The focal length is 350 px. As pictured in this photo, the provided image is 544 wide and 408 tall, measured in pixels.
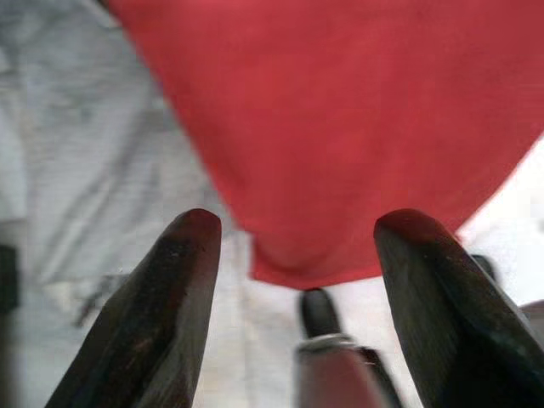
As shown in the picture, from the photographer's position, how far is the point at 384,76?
0.826ft

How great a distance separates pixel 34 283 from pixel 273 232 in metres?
0.584

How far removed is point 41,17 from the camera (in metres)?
0.858

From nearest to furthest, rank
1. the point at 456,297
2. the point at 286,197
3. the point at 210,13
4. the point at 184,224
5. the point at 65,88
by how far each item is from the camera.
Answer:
the point at 456,297
the point at 184,224
the point at 210,13
the point at 286,197
the point at 65,88

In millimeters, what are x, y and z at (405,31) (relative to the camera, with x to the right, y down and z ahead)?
(88, -118, 230)

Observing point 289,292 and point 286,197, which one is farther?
point 289,292

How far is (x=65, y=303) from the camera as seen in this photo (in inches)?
26.65

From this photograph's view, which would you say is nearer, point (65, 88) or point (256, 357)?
point (256, 357)

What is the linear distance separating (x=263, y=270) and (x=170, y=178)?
0.261 metres

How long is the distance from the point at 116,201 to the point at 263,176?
47.6cm

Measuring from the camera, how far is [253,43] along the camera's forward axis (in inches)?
9.00

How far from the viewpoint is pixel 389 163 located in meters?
0.314

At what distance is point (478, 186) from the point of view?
364 millimetres

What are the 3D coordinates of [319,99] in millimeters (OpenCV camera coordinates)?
(34, -81, 260)

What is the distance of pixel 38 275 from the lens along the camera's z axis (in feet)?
2.255

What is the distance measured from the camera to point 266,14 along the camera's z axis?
0.216 m

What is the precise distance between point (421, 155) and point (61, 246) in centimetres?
68.4

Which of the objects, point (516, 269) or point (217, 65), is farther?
point (516, 269)

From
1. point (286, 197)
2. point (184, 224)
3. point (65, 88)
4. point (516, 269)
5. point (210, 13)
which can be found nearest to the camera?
point (184, 224)

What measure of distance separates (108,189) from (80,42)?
1.410 ft

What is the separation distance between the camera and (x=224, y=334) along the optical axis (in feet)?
2.071

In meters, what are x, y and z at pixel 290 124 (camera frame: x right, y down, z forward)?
(0.013, -0.065, 0.274)

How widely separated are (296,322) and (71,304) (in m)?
0.442
